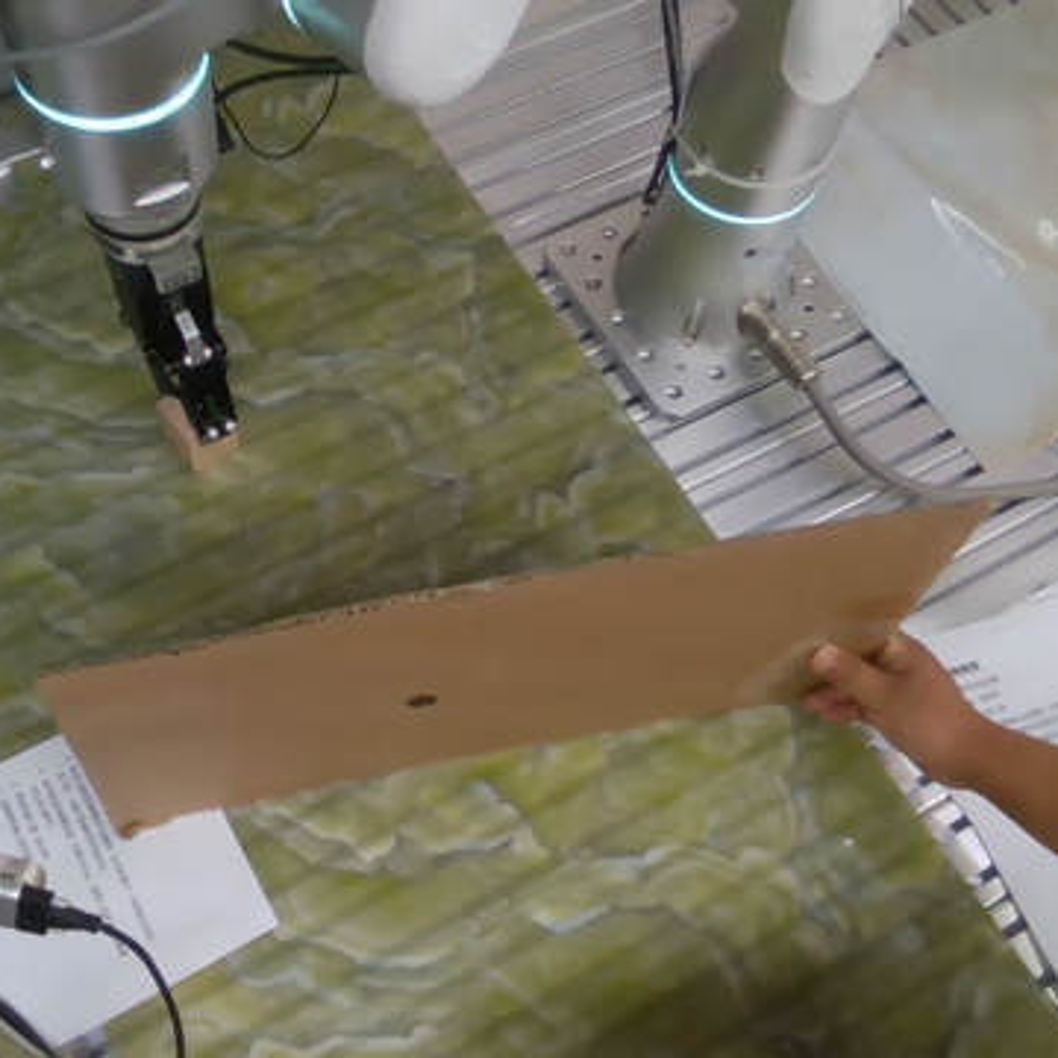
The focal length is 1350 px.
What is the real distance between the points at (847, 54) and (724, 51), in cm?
9.2
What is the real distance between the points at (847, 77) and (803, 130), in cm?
4.9
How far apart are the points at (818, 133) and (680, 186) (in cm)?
12.3
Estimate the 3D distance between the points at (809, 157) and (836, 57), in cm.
11.0
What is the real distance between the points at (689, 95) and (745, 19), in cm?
10.5
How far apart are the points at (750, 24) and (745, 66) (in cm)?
3.4
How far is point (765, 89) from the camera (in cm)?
97.3
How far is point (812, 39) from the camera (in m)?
0.907
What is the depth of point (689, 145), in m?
1.064
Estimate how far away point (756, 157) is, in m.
1.027
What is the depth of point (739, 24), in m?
0.960
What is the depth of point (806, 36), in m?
0.906
